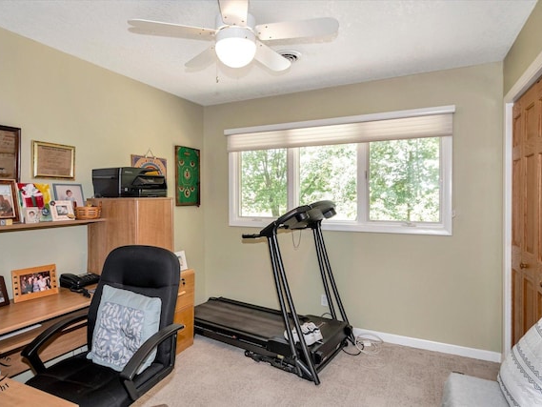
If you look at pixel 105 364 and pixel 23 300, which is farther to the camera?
pixel 23 300

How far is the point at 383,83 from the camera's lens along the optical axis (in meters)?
3.30

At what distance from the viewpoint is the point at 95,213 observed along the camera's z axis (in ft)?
8.89

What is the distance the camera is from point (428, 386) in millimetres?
2582

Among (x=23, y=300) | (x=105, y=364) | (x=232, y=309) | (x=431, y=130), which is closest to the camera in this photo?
(x=105, y=364)

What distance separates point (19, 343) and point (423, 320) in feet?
10.2

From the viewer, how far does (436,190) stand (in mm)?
3181

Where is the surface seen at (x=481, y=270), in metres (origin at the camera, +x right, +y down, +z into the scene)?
(1.79, 0.57, 3.00)

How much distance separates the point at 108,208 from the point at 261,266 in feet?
5.84

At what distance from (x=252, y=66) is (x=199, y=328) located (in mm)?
2473

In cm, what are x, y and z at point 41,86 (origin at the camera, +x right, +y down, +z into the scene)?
(-169, -86, 252)

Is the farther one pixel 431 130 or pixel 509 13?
pixel 431 130

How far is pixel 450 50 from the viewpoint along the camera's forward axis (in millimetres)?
2685

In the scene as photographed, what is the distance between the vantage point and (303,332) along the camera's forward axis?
9.29ft

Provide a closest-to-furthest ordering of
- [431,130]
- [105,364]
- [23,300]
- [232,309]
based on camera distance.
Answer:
[105,364] → [23,300] → [431,130] → [232,309]

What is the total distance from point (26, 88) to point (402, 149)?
311 centimetres

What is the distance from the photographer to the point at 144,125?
339cm

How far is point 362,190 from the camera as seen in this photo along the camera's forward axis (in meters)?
3.45

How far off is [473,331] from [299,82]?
273cm

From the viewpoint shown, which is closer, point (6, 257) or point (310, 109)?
point (6, 257)

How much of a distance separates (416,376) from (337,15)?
8.71ft

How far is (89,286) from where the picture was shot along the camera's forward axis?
2.61 metres

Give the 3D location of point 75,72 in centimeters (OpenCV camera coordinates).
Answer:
(-156, -104, 274)
